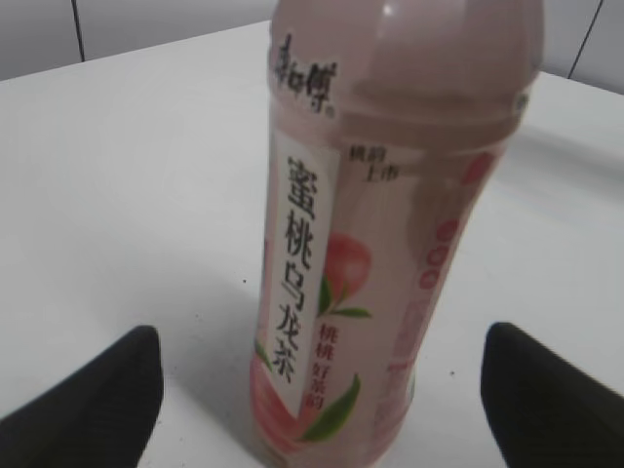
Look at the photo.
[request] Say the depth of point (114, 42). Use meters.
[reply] 0.623m
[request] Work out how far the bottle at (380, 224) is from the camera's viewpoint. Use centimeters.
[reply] 11.0cm
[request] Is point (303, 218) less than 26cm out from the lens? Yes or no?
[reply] Yes
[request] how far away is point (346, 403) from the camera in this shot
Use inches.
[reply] 5.9in
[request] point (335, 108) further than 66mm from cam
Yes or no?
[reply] Yes
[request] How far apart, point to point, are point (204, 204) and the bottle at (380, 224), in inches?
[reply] 9.1in
